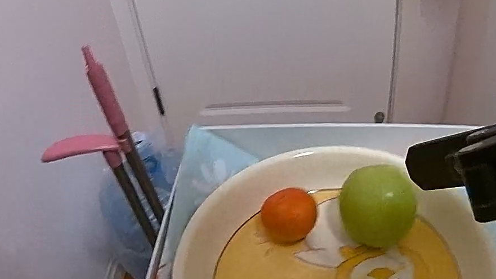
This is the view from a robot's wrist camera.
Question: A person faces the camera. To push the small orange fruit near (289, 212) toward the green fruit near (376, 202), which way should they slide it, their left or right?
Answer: Left.

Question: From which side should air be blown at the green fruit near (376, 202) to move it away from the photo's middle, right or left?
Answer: Left.

